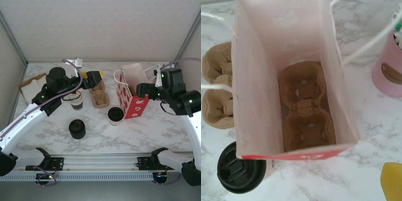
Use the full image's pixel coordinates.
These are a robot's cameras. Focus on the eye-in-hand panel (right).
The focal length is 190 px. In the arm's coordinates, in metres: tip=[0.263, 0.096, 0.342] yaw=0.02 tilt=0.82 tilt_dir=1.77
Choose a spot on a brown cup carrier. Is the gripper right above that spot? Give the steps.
Brown cup carrier: pixel (305, 109)
Where the gripper would land: (320, 170)
Offset right in the image ≈ -0.022 m
Offset up in the image ≈ 0.122 m
Image right, in the arm's axes = (cos(yaw), sin(yaw)) = (cos(0.02), sin(0.02)) = (1.000, 0.020)
Image up, in the arm's axes = (-sin(yaw), cos(yaw)) = (-0.020, 1.000)
Move = offset right * image right + offset up * image up = -0.022 * (1.000, 0.020) + 0.122 * (-0.020, 1.000) = (-0.024, 0.122) m
Target = tip + move = (0.263, 0.096) + (-0.024, 0.122) = (0.239, 0.218) m
Length of the move = sqrt((-0.024)^2 + 0.122^2) = 0.124 m
Lined up (within 0.02 m)? 0.124 >= 0.02, so no
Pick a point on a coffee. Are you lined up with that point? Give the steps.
Coffee: pixel (239, 168)
Where the gripper would land: (320, 170)
Offset right in the image ≈ -0.127 m
Offset up in the image ≈ 0.004 m
Image right, in the arm's axes = (cos(yaw), sin(yaw)) = (cos(0.02), sin(0.02)) = (1.000, 0.020)
Image up, in the arm's axes = (-sin(yaw), cos(yaw)) = (-0.020, 1.000)
Move = offset right * image right + offset up * image up = -0.127 * (1.000, 0.020) + 0.004 * (-0.020, 1.000) = (-0.127, 0.001) m
Target = tip + move = (0.263, 0.096) + (-0.127, 0.001) = (0.136, 0.097) m
Length of the move = sqrt((-0.127)^2 + 0.001^2) = 0.127 m
Lined up (within 0.02 m)? 0.127 >= 0.02, so no
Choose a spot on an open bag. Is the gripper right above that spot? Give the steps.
Open bag: pixel (291, 46)
Where the gripper would land: (320, 170)
Offset right in the image ≈ -0.036 m
Offset up in the image ≈ 0.230 m
Image right, in the arm's axes = (cos(yaw), sin(yaw)) = (cos(0.02), sin(0.02)) = (1.000, 0.020)
Image up, in the arm's axes = (-sin(yaw), cos(yaw)) = (-0.020, 1.000)
Move = offset right * image right + offset up * image up = -0.036 * (1.000, 0.020) + 0.230 * (-0.020, 1.000) = (-0.041, 0.229) m
Target = tip + move = (0.263, 0.096) + (-0.041, 0.229) = (0.222, 0.325) m
Length of the move = sqrt((-0.041)^2 + 0.229^2) = 0.233 m
Lined up (within 0.02 m)? 0.233 >= 0.02, so no
